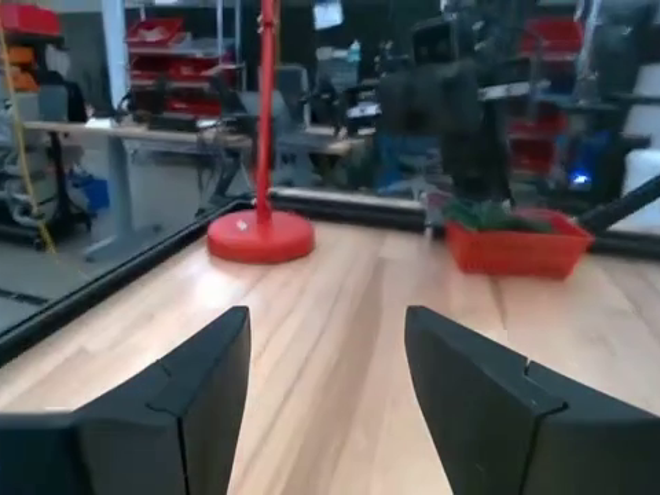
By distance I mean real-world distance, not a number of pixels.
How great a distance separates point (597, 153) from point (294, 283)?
3.771 meters

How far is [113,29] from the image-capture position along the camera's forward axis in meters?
4.852

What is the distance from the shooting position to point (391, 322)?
433 millimetres

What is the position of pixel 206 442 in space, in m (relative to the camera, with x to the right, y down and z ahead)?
(-0.020, 0.031, 0.068)

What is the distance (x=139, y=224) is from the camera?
121.15 inches

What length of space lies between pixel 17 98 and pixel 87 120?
35.3 centimetres

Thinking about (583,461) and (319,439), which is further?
(319,439)

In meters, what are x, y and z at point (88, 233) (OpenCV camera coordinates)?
(-1.683, -0.101, 2.957)

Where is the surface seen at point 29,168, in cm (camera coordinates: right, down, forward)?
(-178.1, -46.9, 247.8)

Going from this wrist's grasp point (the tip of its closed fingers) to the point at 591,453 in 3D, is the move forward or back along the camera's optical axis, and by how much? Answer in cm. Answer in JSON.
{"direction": "back", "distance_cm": 5.7}

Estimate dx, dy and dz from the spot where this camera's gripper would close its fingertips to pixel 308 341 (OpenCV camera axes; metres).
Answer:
(-0.020, 0.063, 0.282)

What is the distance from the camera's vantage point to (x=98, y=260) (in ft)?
8.474

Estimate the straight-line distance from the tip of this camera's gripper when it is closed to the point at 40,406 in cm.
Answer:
28.8

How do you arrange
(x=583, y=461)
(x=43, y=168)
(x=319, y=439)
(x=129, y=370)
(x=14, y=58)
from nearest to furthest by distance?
(x=583, y=461) < (x=319, y=439) < (x=129, y=370) < (x=14, y=58) < (x=43, y=168)

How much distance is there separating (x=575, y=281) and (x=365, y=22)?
176.81 inches

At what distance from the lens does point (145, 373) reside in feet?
0.222

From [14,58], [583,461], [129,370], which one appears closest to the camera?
[583,461]

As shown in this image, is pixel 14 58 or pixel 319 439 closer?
pixel 319 439

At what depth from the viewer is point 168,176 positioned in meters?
4.414

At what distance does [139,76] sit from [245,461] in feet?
17.890

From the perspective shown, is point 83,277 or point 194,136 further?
point 83,277

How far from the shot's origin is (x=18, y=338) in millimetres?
344

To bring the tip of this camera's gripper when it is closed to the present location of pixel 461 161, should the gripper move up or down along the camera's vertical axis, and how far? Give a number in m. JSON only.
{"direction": "up", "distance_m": 0.133}

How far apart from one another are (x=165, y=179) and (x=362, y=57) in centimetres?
231.3

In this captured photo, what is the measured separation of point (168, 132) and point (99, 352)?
194.9cm

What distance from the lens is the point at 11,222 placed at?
105.39 inches

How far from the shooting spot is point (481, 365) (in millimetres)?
76
